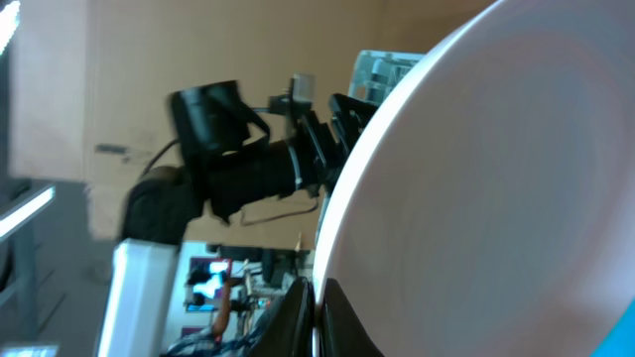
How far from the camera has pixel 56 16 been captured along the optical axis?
66.0cm

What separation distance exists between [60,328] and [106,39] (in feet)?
10.52

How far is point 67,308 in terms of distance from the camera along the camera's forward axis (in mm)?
2766

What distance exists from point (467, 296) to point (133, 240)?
11.20 inches

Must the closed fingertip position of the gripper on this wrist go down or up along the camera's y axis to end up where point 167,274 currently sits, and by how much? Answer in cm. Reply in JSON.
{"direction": "down", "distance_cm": 6.2}

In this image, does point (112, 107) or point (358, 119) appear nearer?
point (358, 119)

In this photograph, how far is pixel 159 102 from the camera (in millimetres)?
752

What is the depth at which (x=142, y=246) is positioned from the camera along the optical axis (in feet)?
0.99

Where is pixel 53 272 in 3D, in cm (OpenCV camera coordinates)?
(-217.1, 79.1, 264.3)

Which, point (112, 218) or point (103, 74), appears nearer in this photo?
point (103, 74)

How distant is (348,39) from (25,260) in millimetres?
3040

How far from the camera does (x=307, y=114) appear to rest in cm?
32.8

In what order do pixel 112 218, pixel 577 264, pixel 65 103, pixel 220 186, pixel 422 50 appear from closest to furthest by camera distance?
pixel 577 264
pixel 220 186
pixel 422 50
pixel 65 103
pixel 112 218

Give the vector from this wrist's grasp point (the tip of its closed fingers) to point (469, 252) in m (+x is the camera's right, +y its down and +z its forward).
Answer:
(0.063, -0.004, 0.035)

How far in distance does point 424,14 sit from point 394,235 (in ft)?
2.26

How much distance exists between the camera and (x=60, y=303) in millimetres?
2736

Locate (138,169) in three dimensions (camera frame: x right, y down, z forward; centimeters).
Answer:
(-43.1, -1.9, 78.3)

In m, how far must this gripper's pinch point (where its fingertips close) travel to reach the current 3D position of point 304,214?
0.77

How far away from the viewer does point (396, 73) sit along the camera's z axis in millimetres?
597

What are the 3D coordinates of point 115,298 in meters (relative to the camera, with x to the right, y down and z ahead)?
(-0.195, 0.120, 0.312)

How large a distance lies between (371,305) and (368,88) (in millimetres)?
602

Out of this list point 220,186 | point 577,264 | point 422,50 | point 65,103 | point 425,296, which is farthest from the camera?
point 65,103

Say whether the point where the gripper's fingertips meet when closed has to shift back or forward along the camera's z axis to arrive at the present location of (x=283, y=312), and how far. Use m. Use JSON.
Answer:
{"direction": "back", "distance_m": 0.024}

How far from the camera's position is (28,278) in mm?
2526

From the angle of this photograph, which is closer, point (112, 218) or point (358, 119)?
point (358, 119)

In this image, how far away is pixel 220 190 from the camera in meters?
0.31

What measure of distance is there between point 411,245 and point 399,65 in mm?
543
